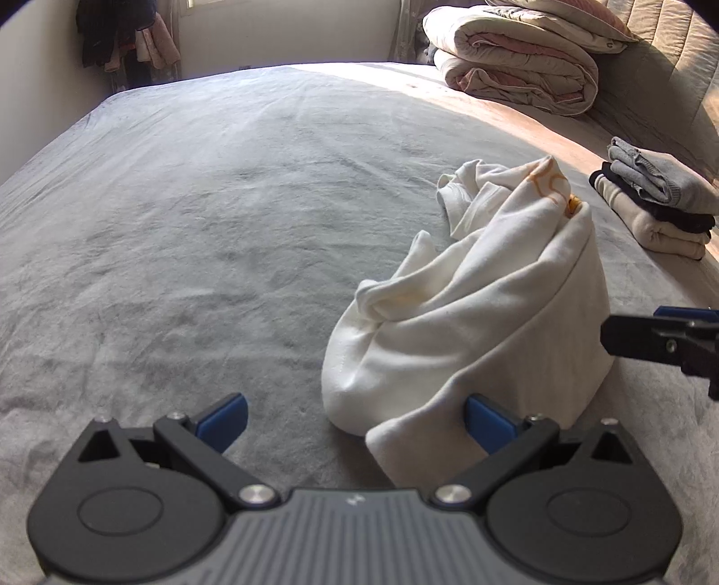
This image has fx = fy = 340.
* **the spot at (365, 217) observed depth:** 32.5 cm
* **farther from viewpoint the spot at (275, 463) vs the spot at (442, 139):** the spot at (442, 139)
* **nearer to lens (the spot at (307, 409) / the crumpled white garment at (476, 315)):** the crumpled white garment at (476, 315)
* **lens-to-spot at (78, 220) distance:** 34.2 cm
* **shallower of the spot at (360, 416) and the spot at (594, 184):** the spot at (360, 416)
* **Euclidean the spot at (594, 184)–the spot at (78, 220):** 79.3 cm
